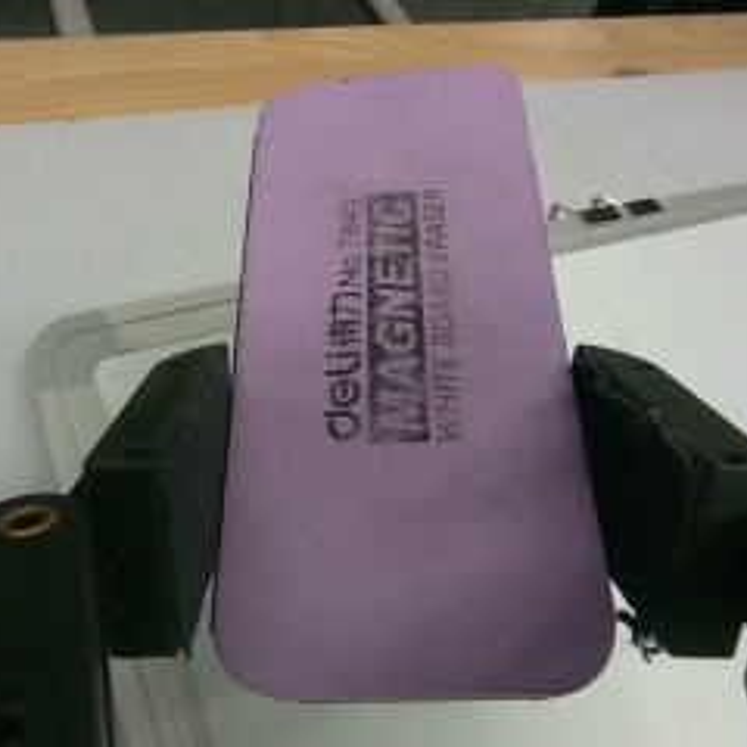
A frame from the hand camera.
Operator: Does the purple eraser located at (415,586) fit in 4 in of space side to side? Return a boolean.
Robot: True
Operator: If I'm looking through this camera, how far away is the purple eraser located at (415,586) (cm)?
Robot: 8.6 cm.
